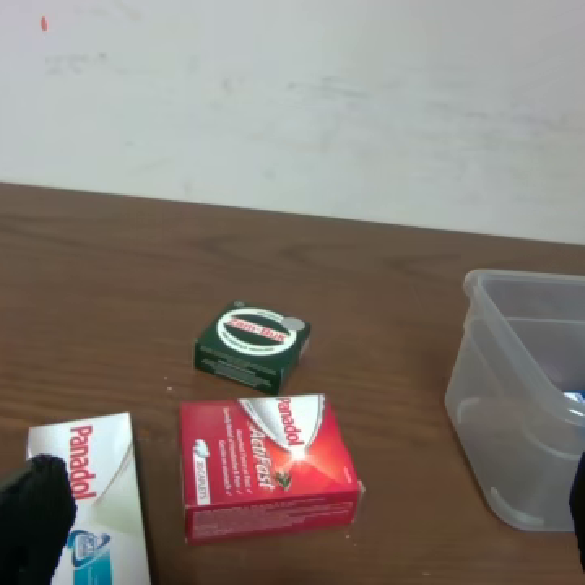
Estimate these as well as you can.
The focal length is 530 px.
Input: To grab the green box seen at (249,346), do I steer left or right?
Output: left
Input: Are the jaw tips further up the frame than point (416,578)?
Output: yes
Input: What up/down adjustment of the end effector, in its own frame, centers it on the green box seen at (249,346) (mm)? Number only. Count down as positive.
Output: +117
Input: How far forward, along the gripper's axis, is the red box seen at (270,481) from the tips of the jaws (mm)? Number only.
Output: 123
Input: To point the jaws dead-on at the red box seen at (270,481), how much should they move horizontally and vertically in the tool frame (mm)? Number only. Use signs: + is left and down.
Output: +19, +126
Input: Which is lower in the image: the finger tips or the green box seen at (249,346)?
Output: the finger tips
